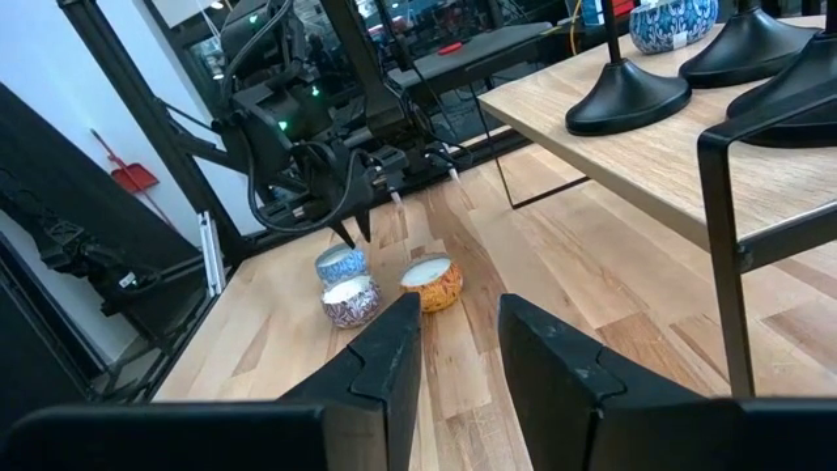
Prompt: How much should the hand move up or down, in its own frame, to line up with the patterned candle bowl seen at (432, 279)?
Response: down by 0.121m

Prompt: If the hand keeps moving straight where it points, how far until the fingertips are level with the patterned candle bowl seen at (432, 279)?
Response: 0.264m

